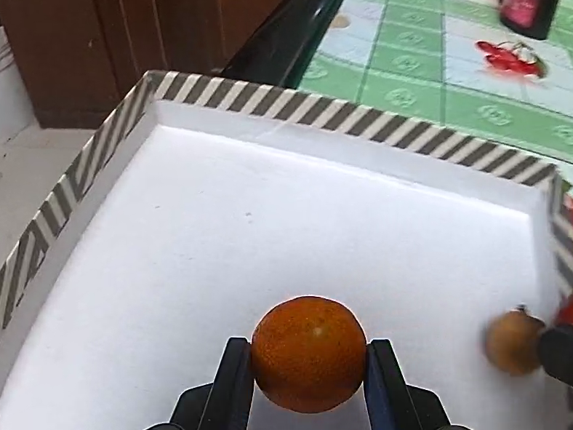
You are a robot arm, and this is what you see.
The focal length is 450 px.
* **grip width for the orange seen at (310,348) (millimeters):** 30
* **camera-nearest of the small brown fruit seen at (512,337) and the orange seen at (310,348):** orange
